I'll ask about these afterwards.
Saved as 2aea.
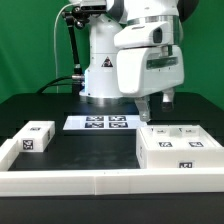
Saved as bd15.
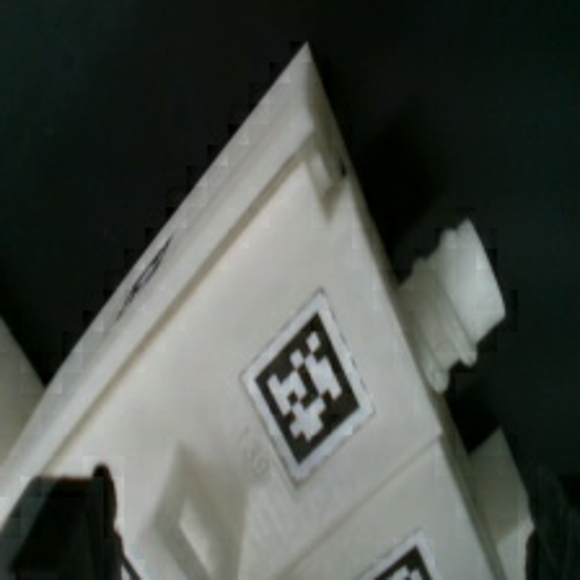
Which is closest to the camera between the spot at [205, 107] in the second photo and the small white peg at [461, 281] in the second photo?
the small white peg at [461, 281] in the second photo
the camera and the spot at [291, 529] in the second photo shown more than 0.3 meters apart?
no
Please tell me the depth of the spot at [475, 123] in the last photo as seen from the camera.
approx. 0.143 meters
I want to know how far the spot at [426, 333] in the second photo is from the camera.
approx. 0.117 meters
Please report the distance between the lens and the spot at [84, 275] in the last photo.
approx. 0.163 meters
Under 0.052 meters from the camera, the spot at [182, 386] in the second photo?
no
